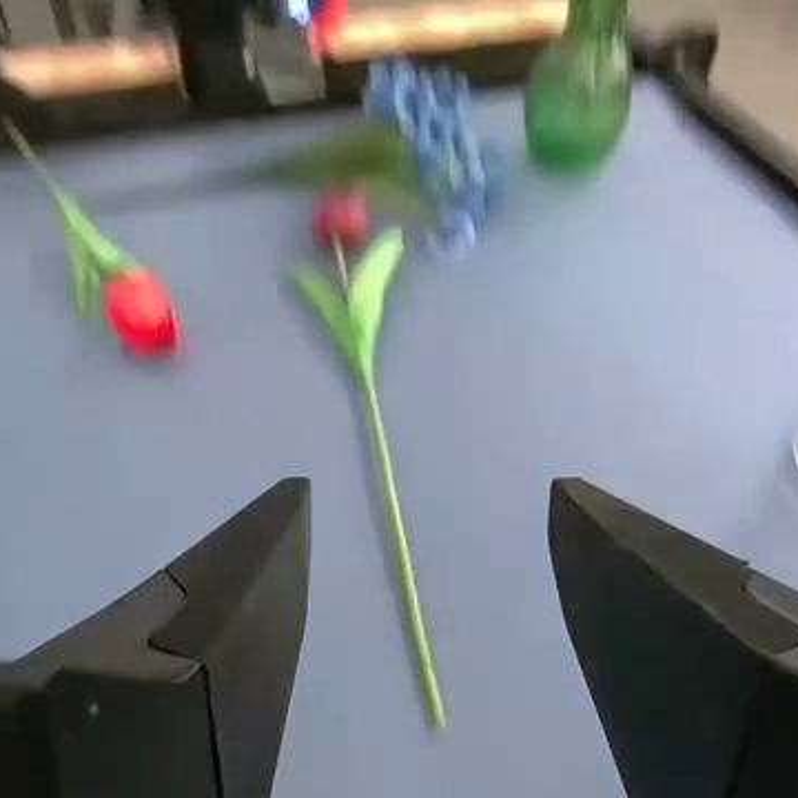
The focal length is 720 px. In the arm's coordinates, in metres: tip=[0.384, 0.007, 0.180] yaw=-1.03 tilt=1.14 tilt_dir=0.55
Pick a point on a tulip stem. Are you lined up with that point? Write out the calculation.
Tulip stem: at (391, 499)
Spot straight below the gripper: below the image
Offset right in the image ≈ -0.010 m
Offset up in the image ≈ 0.134 m
Image right, in the arm's axes = (cos(yaw), sin(yaw)) = (cos(-1.03), sin(-1.03)) = (0.515, -0.857)
Image up, in the arm's axes = (-sin(yaw), cos(yaw)) = (0.857, 0.515)
Move = offset right × image right + offset up × image up = -0.010 × (0.515, -0.857) + 0.134 × (0.857, 0.515) = (0.110, 0.078) m
New position = tip + move = (0.384, 0.007) + (0.110, 0.078) = (0.494, 0.085) m
Length of the move = √(0.110² + 0.078²) = 0.135 m
Lined up (within 0.02 m)? 0.135 ≥ 0.02, so no
